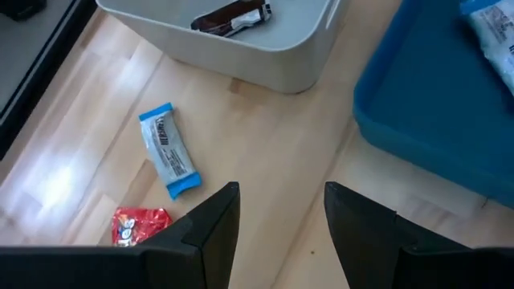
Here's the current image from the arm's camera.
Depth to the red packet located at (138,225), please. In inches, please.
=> Depth: 9.2 inches.
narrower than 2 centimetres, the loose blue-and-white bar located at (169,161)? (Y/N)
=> N
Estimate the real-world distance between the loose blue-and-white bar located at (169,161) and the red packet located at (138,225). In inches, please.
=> Around 2.6 inches.
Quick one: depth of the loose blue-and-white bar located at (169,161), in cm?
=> 23.3 centimetres.
